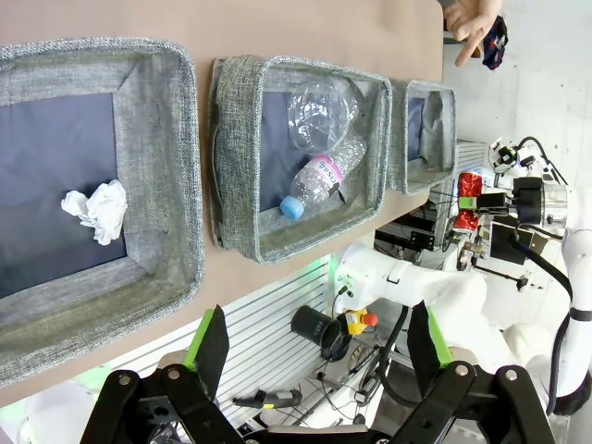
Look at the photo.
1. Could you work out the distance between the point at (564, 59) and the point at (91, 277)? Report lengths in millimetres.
about 3630 millimetres
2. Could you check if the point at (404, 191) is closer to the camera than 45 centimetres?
no
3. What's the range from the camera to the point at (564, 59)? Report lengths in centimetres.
about 212.9 centimetres
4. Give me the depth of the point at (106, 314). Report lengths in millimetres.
about 255 millimetres
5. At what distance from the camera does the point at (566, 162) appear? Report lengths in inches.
about 95.2 inches
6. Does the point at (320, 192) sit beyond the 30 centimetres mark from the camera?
yes
